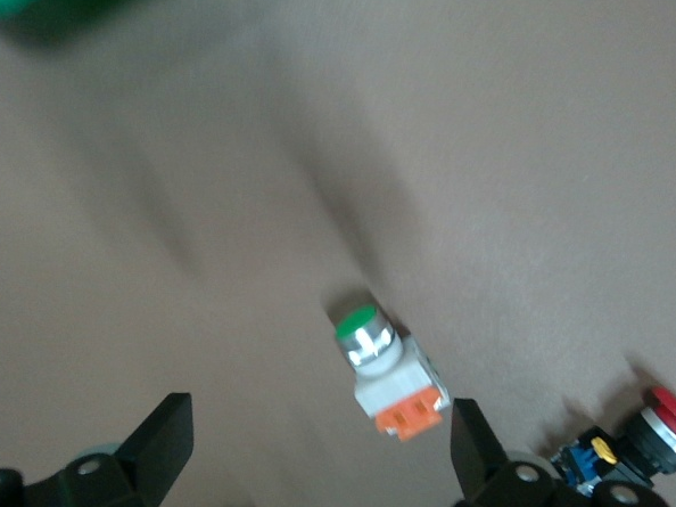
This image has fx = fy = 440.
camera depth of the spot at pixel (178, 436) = 0.139 m
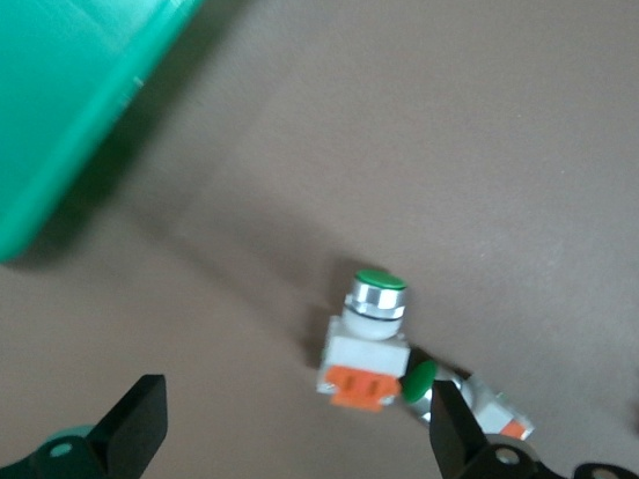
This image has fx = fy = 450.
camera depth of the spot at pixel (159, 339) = 0.241 m
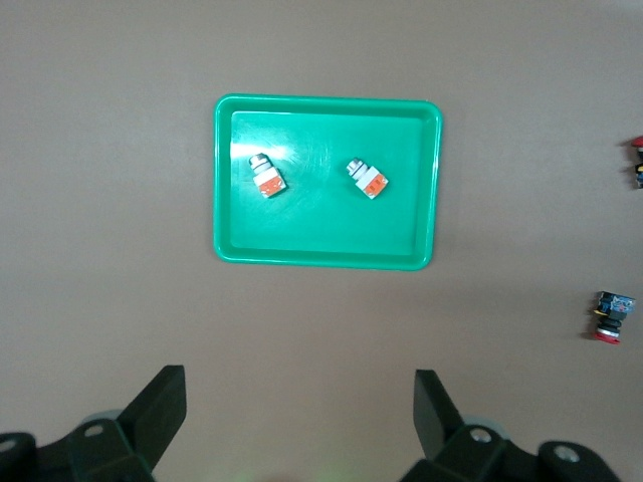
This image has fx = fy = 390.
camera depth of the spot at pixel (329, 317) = 0.643 m
